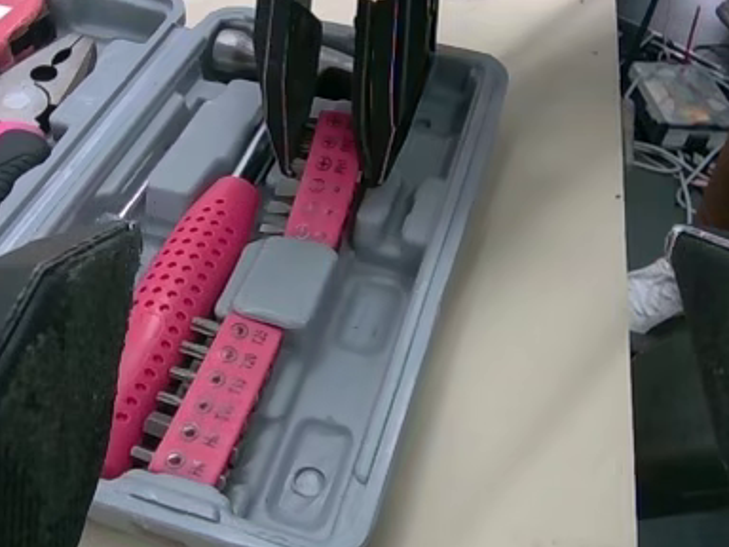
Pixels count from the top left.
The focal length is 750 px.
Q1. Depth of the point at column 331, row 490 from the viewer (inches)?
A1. The point at column 331, row 490 sits about 6.4 in away.

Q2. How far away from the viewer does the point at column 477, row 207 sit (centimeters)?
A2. 24.3 cm or so.

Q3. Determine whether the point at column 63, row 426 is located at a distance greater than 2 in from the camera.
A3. yes

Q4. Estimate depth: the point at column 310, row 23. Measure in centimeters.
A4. About 23.3 cm from the camera.

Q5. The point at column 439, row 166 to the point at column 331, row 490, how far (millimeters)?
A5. roughly 120 mm

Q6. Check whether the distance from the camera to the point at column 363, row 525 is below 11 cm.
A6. no

